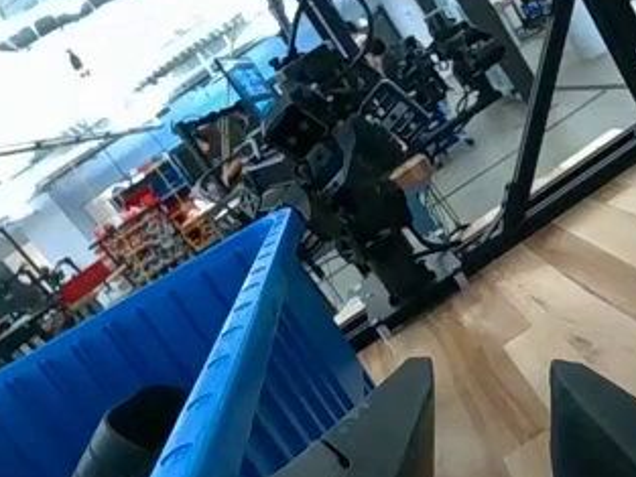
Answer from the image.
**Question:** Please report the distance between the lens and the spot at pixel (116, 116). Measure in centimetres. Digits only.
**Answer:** 526.9

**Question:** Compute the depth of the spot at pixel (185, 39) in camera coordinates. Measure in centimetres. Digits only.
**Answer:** 522.6

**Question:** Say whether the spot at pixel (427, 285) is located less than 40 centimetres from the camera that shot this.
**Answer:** No.

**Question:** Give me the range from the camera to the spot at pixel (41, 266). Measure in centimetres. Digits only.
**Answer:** 537.2

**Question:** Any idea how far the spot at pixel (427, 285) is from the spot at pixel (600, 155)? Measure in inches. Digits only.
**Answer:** 10.4

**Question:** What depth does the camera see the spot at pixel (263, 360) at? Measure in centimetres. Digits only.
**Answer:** 27.2

